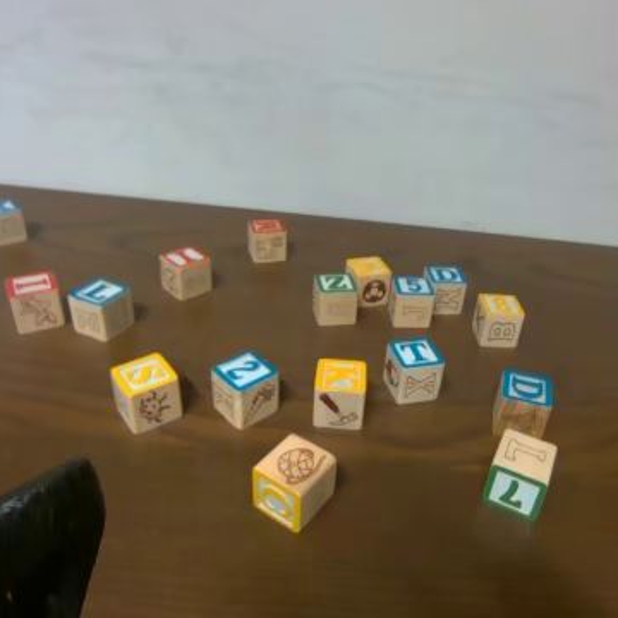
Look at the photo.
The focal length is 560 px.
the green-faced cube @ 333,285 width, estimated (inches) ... 1.3
